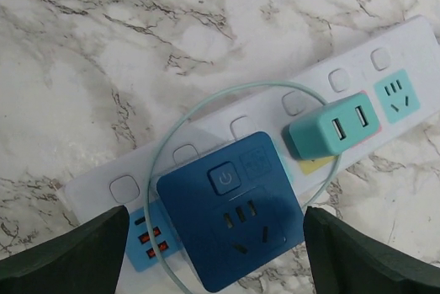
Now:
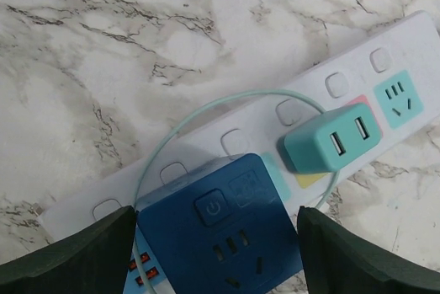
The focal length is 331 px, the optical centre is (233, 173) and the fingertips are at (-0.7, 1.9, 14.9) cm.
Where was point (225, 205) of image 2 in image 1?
[236, 177]
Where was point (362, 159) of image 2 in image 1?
[361, 148]
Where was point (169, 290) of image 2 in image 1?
[178, 263]
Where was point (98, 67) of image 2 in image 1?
[118, 55]
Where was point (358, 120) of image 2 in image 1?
[358, 108]
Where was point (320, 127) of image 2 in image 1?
[322, 114]
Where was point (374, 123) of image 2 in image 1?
[373, 116]
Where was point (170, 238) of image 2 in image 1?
[185, 202]
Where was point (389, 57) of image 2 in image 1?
[388, 57]
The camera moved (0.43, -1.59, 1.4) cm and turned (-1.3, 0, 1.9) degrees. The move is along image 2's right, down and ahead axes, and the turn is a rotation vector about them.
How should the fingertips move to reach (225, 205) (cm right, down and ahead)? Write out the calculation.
Same point in image 1: (236, 177)
Lens distortion: small
Corrected for the turn = (236, 177) rotated by (1.3, 0, -1.9) degrees = (236, 169)
Shift in y = 169 - 205 = -36 px
Pixels from centre = 169 - 173 = -4 px
Depth = (focal length · move down - pixels from centre · move ahead) / shift = (331 · (-1.59) - (-4) · 1.4) / (-36) = (-526.29 - (-5.6)) / (-36) = -520.69 / (-36) = 14.5 cm
Right of the camera = (x - centre x) · depth / focal length = (225 - 233) · 14.5 / 331 = -0.4 cm
Down from the camera = (y - centre y) · depth / focal length = (205 - 173) · 14.5 / 331 = 1.4 cm
Offset = (right, down, depth) - fingertips = (-0.4, 1.4, 14.5) - (-0.7, 1.9, 14.9) = (0.3, -0.5, -0.4) cm
Between the fingers? yes
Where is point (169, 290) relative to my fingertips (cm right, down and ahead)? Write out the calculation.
Same point in image 1: (178, 263)
Lens distortion: small
Corrected for the turn = (178, 263) rotated by (1.3, 0, -1.9) degrees = (181, 257)
Shift in y = 257 - 290 = -33 px
Pixels from centre = 257 - 173 = 84 px
Depth = (focal length · move down - pixels from centre · move ahead) / shift = (331 · (-1.59) - 84 · 1.4) / (-33) = (-526.29 - 117.6) / (-33) = -643.89 / (-33) = 19.5 cm
Right of the camera = (x - centre x) · depth / focal length = (169 - 233) · 19.5 / 331 = -3.8 cm
Down from the camera = (y - centre y) · depth / focal length = (290 - 173) · 19.5 / 331 = 6.9 cm
Offset = (right, down, depth) - fingertips = (-3.8, 6.9, 19.5) - (-0.7, 1.9, 14.9) = (-3.1, 5.0, 4.6) cm
Between the fingers? no
